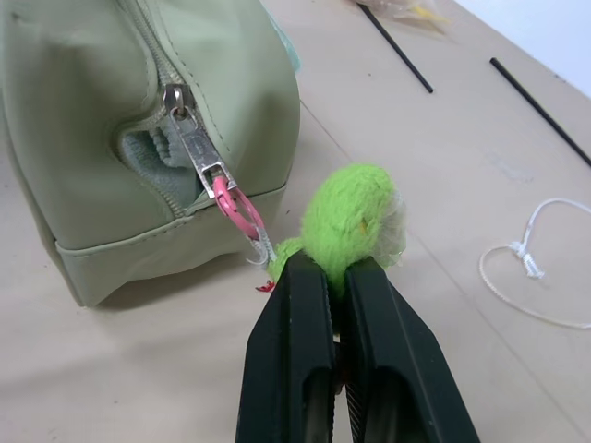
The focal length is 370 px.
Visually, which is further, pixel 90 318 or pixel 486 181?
pixel 486 181

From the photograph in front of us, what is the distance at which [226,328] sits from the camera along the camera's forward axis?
19.5cm

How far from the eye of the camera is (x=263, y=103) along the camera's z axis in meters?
0.13

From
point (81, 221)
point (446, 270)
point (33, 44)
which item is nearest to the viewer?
point (33, 44)

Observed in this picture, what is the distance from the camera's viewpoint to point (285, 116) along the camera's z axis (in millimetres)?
144

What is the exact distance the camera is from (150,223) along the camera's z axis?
0.14 meters

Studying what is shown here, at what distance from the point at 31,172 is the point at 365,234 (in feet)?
0.34

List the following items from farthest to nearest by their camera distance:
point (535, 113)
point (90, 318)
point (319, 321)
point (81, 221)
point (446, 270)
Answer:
point (535, 113) > point (446, 270) > point (90, 318) > point (81, 221) > point (319, 321)

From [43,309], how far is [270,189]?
12.9cm

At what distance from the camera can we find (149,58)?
0.12 m

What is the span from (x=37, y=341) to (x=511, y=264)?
0.980ft

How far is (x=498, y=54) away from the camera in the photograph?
0.48m

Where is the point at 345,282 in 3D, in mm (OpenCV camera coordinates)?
(12, 14, 79)

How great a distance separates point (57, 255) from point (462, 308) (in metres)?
0.23

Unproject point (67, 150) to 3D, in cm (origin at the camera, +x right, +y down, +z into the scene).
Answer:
(-7.2, -2.2, 11.6)

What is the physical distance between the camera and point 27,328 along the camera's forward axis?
0.17 m

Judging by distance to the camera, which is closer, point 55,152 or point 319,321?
point 319,321

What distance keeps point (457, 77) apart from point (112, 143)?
1.349ft

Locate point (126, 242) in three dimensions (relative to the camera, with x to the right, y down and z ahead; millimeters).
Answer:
(-64, 8, 140)

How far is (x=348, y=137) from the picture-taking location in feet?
1.02

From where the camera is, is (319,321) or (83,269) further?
(83,269)

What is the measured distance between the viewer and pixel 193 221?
5.76 inches

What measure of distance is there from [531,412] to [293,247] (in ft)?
0.66
